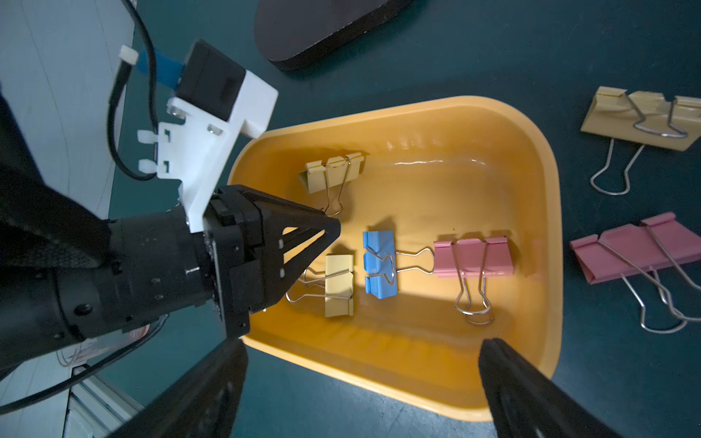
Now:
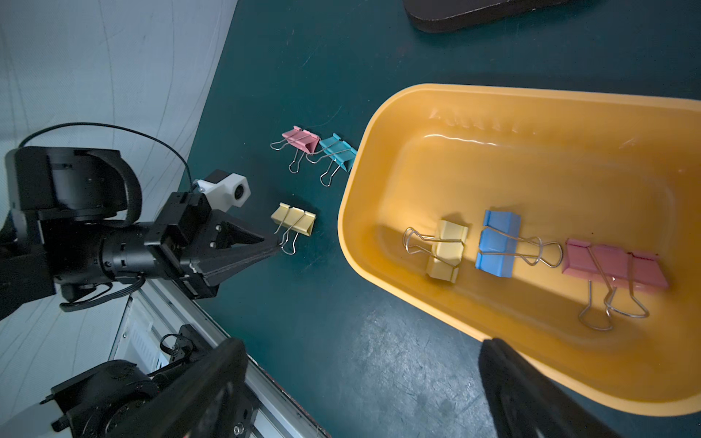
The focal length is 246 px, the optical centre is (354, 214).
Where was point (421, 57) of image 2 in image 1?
[286, 97]
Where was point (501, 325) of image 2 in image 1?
[393, 352]
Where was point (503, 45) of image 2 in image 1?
[349, 70]
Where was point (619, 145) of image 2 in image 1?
[446, 143]
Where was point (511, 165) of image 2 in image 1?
[377, 182]
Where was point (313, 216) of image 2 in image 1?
hidden
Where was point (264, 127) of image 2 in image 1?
[165, 198]
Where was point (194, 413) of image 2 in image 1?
on the gripper
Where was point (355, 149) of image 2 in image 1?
hidden
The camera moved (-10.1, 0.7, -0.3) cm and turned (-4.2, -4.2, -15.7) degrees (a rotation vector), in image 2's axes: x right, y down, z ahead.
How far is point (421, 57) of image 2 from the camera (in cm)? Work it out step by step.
Match in image 1: (286, 97)
Lens distortion: small, but non-square pixels can throw off triangulation
Estimated depth ≈ 29.8 cm
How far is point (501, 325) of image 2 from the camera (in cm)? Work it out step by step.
Match in image 1: (393, 352)
Lens distortion: small, but non-square pixels can throw off triangulation
Estimated depth ≈ 19.5 cm
